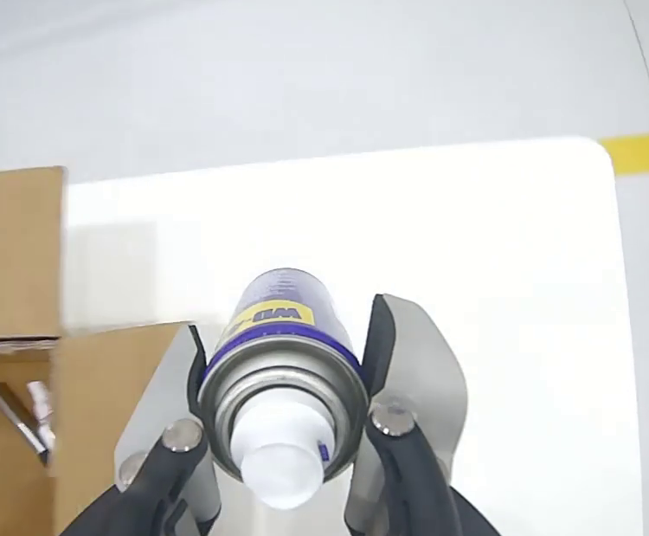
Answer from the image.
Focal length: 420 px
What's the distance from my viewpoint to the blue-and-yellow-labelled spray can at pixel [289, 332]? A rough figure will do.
4 in
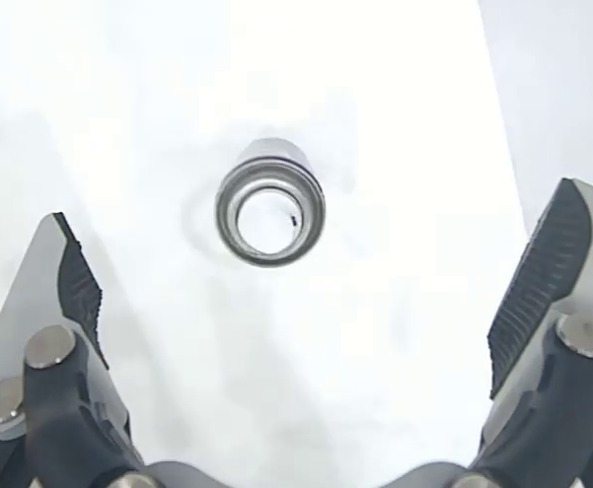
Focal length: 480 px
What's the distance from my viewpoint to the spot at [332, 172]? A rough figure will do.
11 in
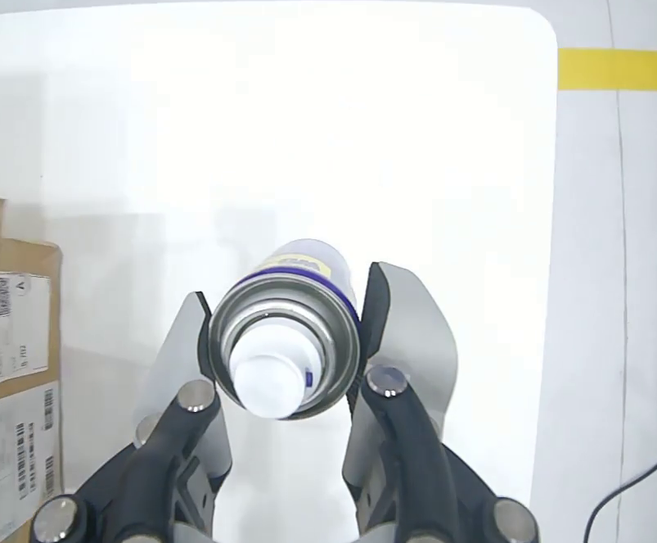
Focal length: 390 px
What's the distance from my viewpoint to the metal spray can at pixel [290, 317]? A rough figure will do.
4 in
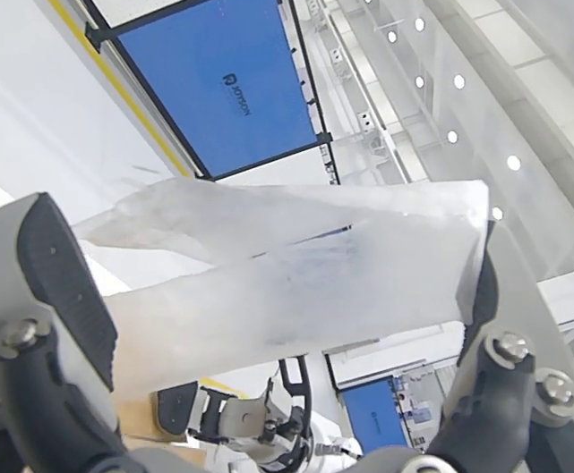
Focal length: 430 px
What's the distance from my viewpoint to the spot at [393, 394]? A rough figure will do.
290 in
